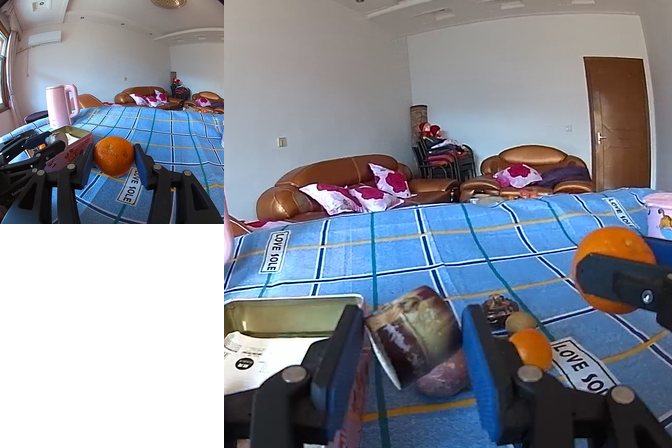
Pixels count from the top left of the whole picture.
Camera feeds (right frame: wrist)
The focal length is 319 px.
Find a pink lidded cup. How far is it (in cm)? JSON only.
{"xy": [670, 218], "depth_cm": 36.4}
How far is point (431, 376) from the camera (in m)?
0.188
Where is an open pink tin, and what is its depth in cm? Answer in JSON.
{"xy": [265, 330], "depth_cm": 29.1}
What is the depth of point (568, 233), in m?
0.476
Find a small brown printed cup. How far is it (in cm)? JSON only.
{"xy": [418, 335], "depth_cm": 10.8}
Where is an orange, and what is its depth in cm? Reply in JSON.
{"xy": [618, 242], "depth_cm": 12.6}
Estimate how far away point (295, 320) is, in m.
0.286
